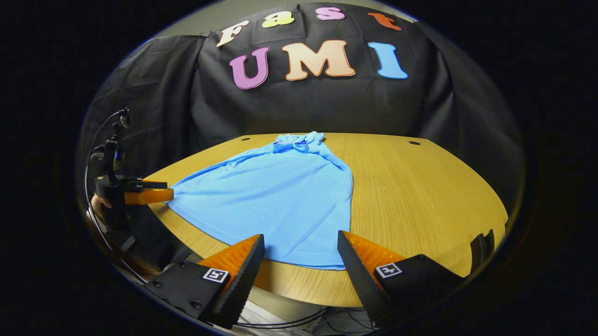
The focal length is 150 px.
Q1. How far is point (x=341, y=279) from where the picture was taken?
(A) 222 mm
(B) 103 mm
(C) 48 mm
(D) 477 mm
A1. (B)

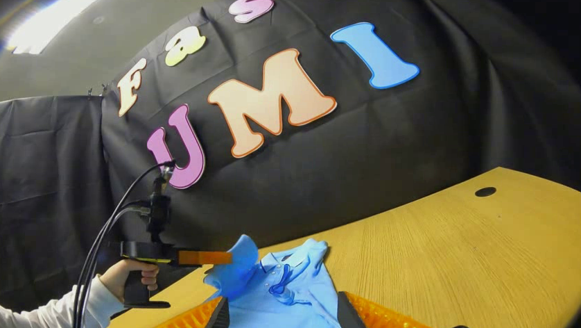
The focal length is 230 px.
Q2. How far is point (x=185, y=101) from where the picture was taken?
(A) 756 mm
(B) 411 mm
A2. (A)

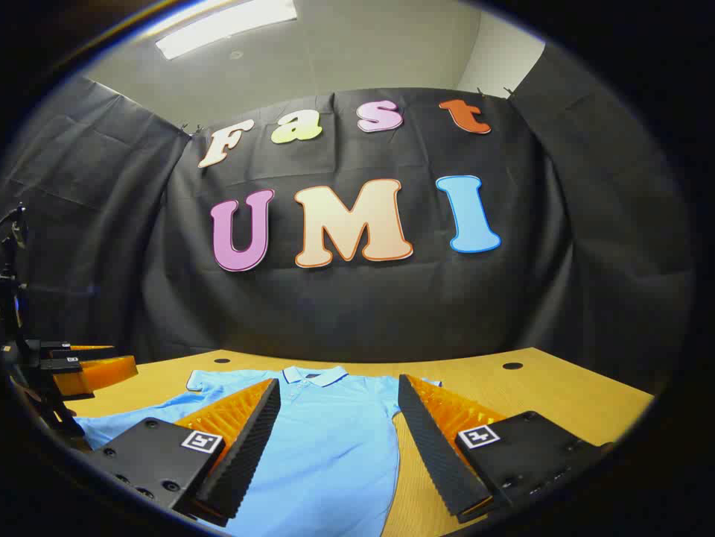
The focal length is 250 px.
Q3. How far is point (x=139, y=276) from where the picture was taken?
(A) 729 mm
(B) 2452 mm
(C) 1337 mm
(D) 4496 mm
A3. (A)

